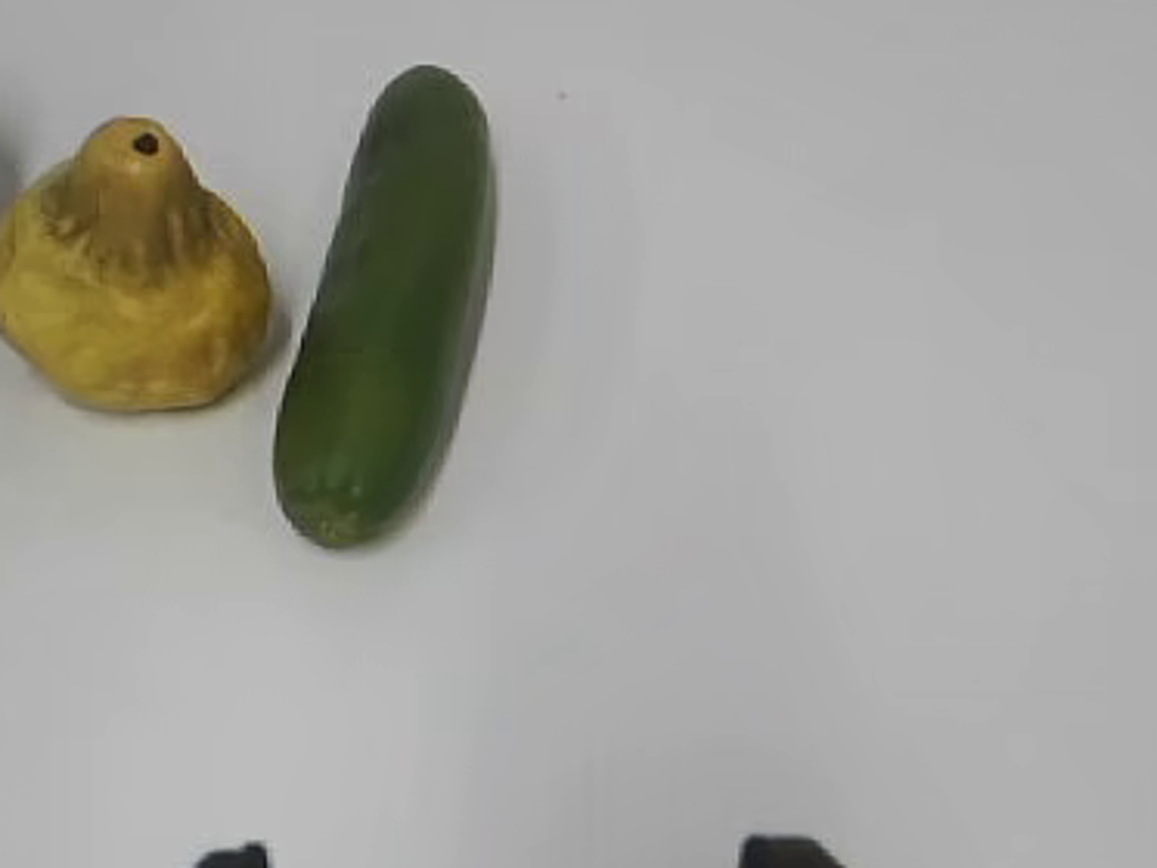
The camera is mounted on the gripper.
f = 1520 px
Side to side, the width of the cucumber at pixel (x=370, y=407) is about 46 millimeters.
